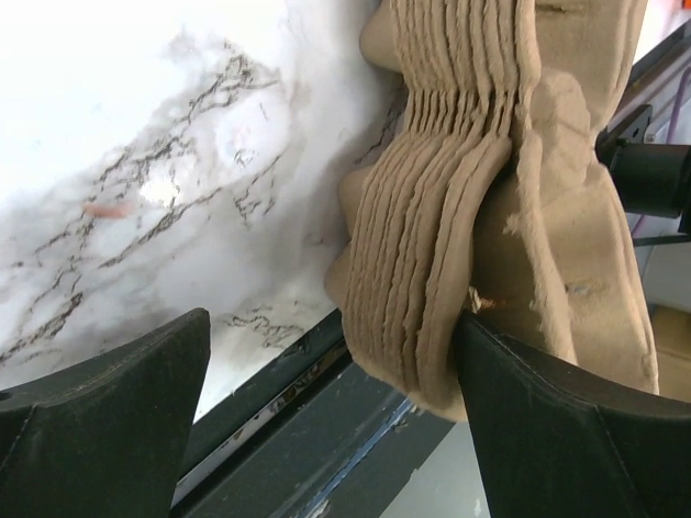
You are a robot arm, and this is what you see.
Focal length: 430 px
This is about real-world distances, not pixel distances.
distance pixel (477,426) to pixel (499,475) ... 1.9 centimetres
measured depth of pixel (499,475) ... 10.4 centimetres
pixel (269,167)/pixel (446,102) closer to camera ... pixel (446,102)
measured depth of pixel (404,215) ... 14.2 centimetres
pixel (508,228) distance from pixel (404,215) ... 3.3 centimetres
spatial distance pixel (446,102) to pixel (185,229) ... 10.1 centimetres
deeper object, pixel (185,229) vs pixel (508,228) ... pixel (185,229)
pixel (477,426) z distance from camera ... 12.2 centimetres
